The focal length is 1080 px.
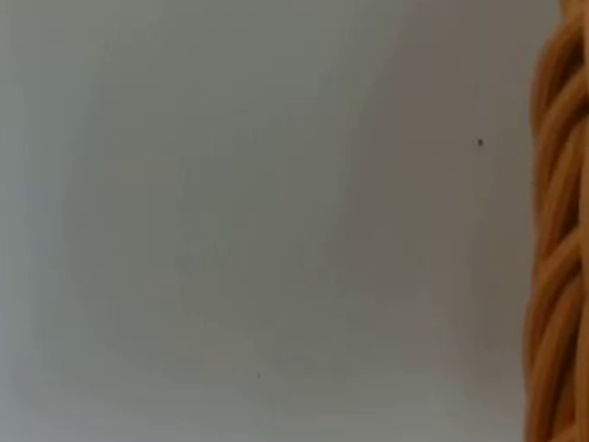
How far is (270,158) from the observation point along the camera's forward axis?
0.21m

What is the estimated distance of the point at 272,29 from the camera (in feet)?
0.68

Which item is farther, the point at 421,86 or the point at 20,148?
the point at 421,86

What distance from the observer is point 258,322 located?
0.698ft

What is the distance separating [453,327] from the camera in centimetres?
23.5

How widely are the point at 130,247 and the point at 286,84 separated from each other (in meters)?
0.04

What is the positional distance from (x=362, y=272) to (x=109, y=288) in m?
0.05

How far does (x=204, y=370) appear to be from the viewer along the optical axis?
0.21 meters

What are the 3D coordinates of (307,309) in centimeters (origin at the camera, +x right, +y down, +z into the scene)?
(0.3, 1.8, 21.8)

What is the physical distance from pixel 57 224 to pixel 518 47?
0.10m

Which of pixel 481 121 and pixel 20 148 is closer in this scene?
pixel 20 148

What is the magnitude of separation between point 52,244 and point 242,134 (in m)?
0.04

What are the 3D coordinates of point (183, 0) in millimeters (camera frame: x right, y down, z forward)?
(-20, -40, 197)

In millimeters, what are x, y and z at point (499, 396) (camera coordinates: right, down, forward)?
(45, 39, 243)

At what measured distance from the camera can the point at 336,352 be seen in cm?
22.2

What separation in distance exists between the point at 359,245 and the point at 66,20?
75 millimetres

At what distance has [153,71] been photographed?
195 mm

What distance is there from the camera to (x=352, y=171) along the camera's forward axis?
218 mm

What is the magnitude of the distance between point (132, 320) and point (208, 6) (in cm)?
6.0

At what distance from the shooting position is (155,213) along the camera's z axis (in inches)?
7.84

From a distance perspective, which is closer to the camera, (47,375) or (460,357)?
(47,375)
